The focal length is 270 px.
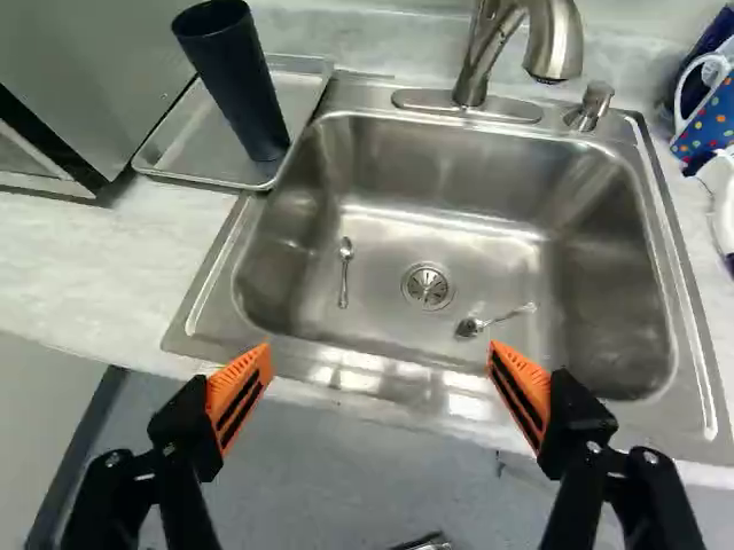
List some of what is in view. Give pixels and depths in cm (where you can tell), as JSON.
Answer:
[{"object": "black cup", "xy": [235, 86], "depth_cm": 32.8}, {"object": "tray", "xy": [212, 131], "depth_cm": 47.1}, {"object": "sink", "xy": [379, 219]}, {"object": "faucet", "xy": [487, 52], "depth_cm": 36.6}]

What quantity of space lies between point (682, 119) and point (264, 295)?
0.702 metres

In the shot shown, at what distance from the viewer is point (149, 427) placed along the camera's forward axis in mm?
102

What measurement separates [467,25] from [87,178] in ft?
2.012

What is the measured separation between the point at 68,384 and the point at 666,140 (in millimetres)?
1812

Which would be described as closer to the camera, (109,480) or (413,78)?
(109,480)

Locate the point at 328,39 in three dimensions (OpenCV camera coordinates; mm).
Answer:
(-90, -453, 496)

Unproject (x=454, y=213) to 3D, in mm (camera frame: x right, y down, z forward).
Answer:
(156, -147, 556)

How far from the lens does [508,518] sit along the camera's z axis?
0.950 meters

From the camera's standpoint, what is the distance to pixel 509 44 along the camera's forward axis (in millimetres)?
453

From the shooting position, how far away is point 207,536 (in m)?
0.079

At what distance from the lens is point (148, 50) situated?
1.291ft

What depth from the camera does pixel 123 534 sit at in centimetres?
8.9

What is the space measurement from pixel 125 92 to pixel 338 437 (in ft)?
3.671

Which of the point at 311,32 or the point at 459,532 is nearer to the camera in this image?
the point at 311,32

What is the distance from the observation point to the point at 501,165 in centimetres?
49.7

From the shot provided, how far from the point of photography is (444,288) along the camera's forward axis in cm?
44.7

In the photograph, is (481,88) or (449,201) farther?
(449,201)
